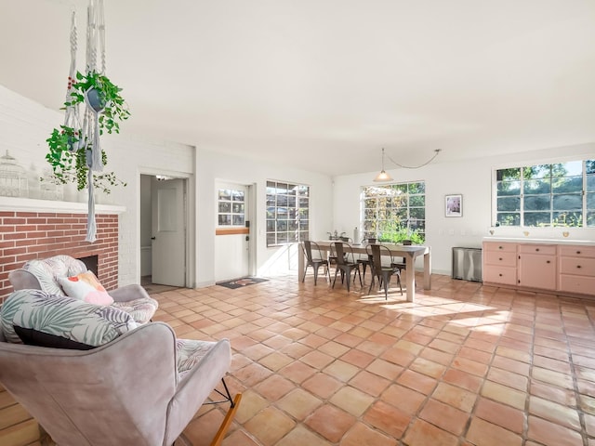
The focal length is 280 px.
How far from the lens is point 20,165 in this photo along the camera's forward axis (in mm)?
2893

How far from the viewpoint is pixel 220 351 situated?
1.54 meters

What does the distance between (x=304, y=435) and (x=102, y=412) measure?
1.10 metres

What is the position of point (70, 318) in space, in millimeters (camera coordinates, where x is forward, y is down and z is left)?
(1028, 349, 832)

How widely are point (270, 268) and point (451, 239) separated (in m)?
4.06

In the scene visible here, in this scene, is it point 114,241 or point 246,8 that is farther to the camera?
point 114,241

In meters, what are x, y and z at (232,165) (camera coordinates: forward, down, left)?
(5.57, -1.13, 1.28)

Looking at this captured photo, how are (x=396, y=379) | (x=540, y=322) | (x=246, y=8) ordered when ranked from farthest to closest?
(x=540, y=322), (x=396, y=379), (x=246, y=8)

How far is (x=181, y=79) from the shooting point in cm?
259

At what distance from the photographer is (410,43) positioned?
208 centimetres

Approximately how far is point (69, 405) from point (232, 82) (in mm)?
2585

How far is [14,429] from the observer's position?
1.61 meters

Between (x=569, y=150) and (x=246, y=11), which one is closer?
(x=246, y=11)

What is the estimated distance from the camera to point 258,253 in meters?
6.07

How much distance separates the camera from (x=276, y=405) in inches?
73.8

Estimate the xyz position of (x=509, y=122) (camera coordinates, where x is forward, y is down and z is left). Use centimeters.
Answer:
(371, -133, -279)

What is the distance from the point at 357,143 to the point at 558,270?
12.7 ft

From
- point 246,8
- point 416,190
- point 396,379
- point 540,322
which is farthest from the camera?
point 416,190

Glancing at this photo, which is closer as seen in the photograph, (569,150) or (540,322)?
(540,322)

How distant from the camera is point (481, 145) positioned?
15.8 feet

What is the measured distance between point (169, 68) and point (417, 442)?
322 centimetres

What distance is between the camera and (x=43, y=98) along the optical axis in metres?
2.98

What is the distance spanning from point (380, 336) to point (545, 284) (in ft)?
12.1
